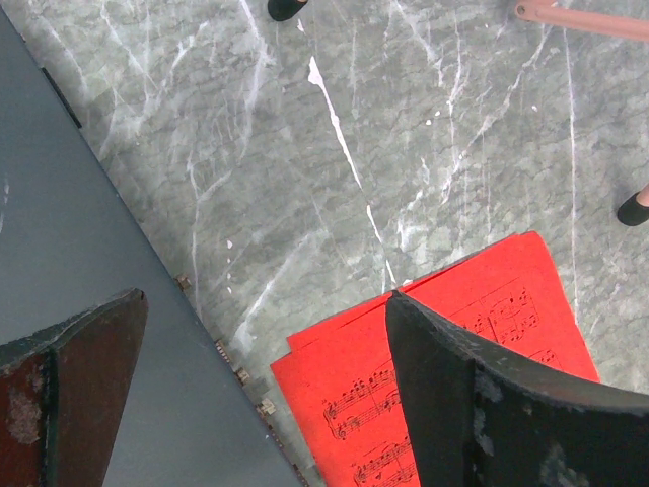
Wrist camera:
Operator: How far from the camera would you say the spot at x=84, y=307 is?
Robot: About 0.220 m.
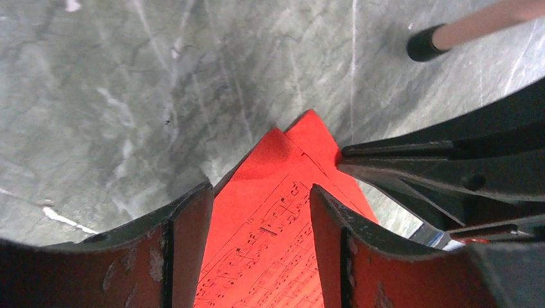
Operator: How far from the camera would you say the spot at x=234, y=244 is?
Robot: About 0.181 m.
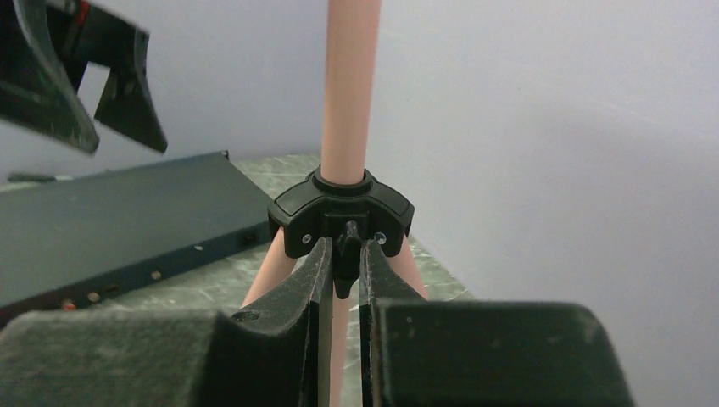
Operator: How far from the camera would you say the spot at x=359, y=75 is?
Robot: About 0.138 m.
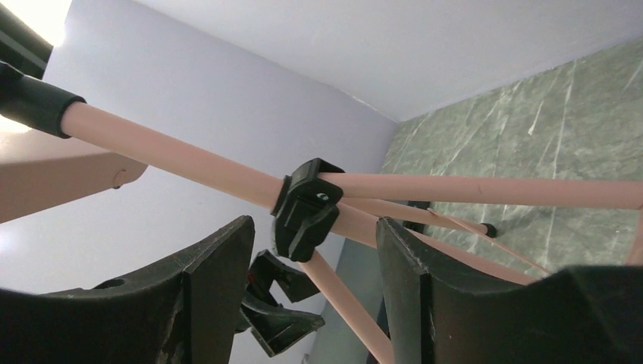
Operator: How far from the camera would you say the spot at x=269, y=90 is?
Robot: About 0.881 m.
